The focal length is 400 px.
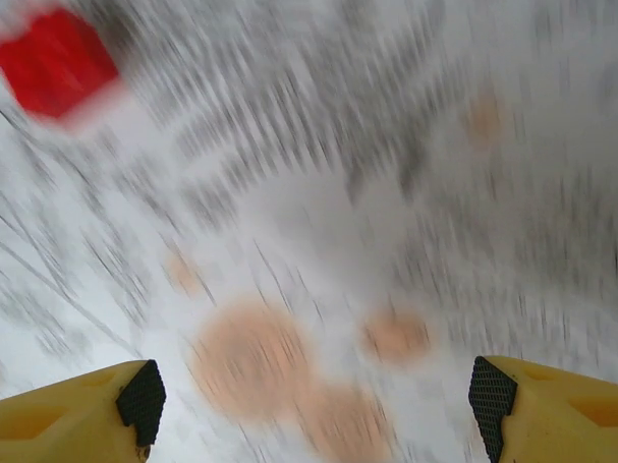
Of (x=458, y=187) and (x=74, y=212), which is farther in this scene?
(x=74, y=212)

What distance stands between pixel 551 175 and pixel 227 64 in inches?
4.81

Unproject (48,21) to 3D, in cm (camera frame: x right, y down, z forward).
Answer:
(-9.1, -7.3, 13.8)

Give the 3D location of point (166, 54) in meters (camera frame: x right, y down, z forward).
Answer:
(-0.055, -0.068, 0.152)

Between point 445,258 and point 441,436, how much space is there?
0.064 m

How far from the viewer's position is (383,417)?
0.145 meters

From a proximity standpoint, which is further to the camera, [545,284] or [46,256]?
[46,256]

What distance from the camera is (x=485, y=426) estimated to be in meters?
0.089

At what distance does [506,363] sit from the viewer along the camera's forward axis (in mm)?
84

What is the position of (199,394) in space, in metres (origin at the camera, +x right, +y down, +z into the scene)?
(-0.043, 0.063, 0.155)

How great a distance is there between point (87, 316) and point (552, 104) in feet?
0.628

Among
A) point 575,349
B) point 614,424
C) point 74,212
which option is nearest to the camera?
point 614,424

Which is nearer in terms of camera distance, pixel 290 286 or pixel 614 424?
pixel 614 424

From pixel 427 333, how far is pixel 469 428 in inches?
1.46

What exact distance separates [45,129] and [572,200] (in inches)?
7.92

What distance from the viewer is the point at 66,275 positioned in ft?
0.531

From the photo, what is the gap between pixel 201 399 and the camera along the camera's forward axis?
0.155 meters

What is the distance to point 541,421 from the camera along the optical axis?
6.7cm

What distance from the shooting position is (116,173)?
6.18 inches

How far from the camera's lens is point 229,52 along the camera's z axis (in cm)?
14.8

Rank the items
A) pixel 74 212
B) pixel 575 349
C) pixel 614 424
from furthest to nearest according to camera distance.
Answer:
pixel 74 212 > pixel 575 349 > pixel 614 424

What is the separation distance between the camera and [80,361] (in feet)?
0.533

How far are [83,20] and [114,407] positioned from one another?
5.64 inches
